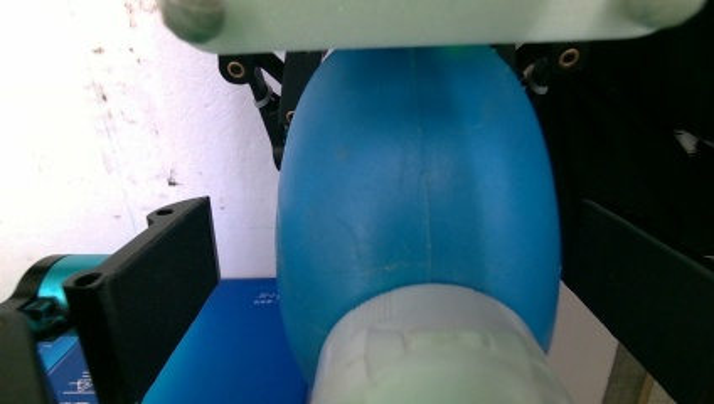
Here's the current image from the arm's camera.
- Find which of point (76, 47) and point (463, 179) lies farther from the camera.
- point (76, 47)
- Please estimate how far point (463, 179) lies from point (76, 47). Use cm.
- 30cm
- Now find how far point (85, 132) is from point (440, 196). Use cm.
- 30cm
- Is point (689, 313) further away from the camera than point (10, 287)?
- no
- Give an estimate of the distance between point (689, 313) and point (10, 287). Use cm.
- 44cm
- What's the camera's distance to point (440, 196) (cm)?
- 7cm
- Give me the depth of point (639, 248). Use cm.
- 7cm
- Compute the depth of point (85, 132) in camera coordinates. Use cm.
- 27cm
